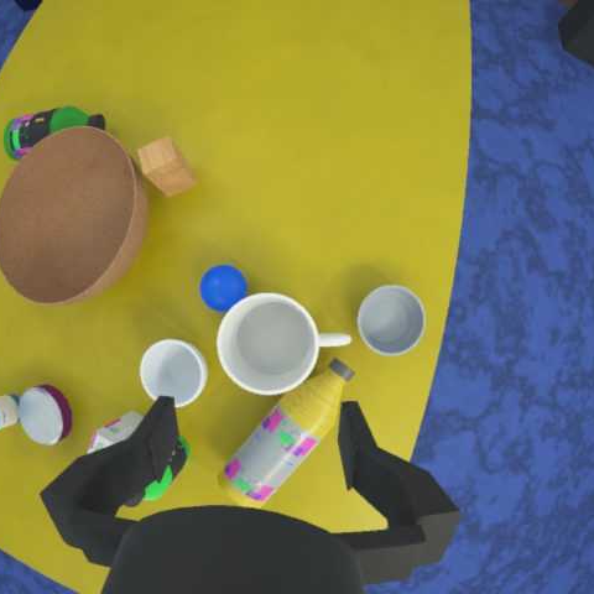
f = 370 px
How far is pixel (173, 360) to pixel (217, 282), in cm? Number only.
12.6
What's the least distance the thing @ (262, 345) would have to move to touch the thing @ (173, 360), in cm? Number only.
3.0
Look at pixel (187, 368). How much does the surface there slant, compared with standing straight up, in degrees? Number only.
90
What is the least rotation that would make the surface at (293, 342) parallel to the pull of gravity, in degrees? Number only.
90
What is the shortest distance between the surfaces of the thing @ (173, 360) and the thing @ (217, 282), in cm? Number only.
4.7
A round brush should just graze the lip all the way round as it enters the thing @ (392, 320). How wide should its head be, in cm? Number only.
7.6
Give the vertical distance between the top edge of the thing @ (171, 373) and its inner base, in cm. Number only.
5.4
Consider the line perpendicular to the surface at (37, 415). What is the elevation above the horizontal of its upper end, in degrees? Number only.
90
